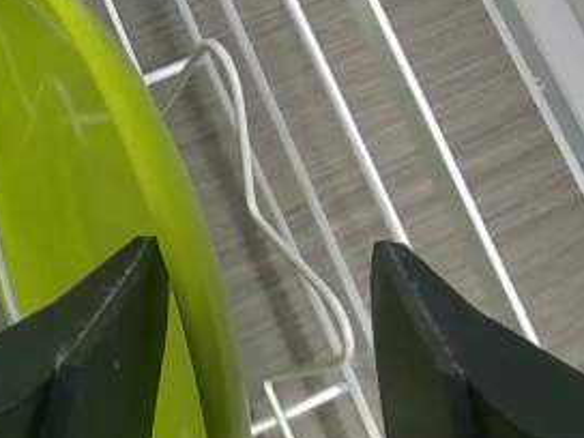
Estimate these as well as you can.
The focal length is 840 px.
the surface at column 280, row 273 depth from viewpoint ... 27.6 cm
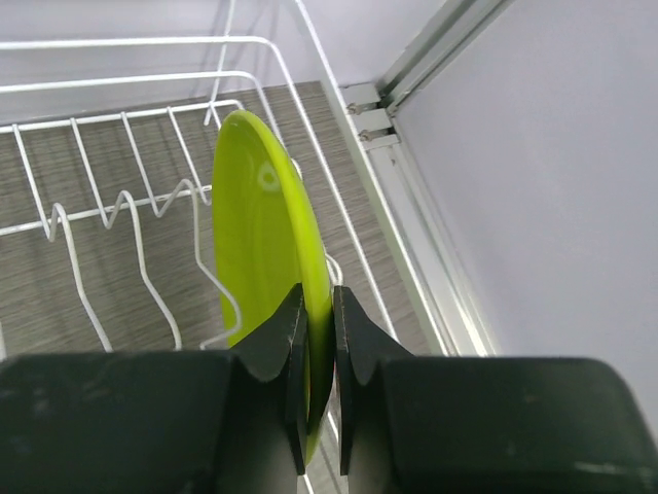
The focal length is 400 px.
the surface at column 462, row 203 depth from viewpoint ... 41.7 cm
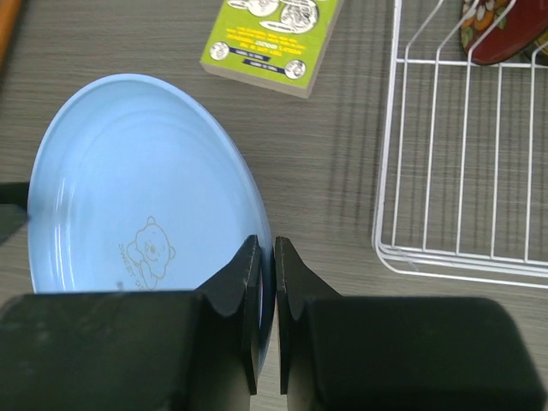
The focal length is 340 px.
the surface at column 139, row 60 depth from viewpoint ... 41.7 cm
